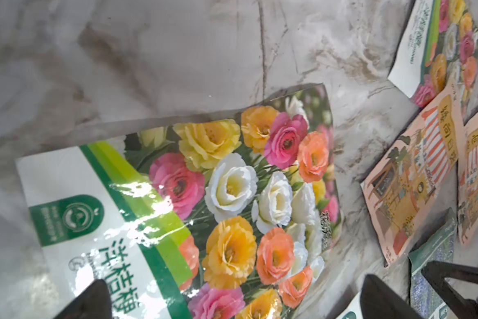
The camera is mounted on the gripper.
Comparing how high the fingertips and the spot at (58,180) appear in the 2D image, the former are lower.
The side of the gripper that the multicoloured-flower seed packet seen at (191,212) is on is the left.
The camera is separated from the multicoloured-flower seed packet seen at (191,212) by 0.144 m.
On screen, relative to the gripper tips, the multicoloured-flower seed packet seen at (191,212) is higher.
